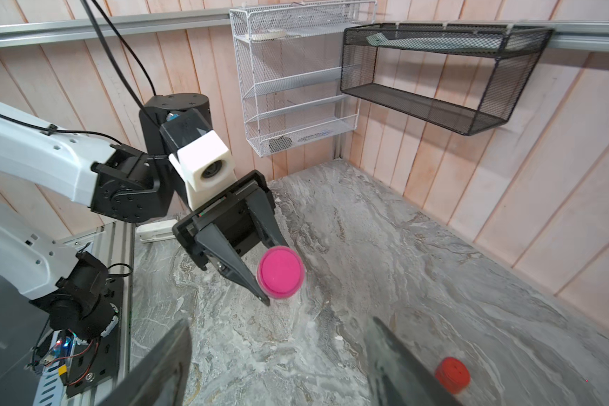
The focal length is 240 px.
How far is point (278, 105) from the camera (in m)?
0.722
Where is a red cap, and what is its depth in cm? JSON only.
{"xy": [451, 373], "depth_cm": 32.3}
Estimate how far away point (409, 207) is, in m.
0.641
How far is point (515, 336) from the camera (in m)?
0.382
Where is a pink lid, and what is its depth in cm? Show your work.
Position in the image: (280, 274)
Opposite edges: (258, 267), (303, 277)
Size in pixels = sqrt((303 - 258)**2 + (277 - 267)**2) = 46 px
True size ~ 3.2 cm
Distance from the camera = focal length * true size / size in pixels = 240 * 3.2 / 46 = 16.7 cm
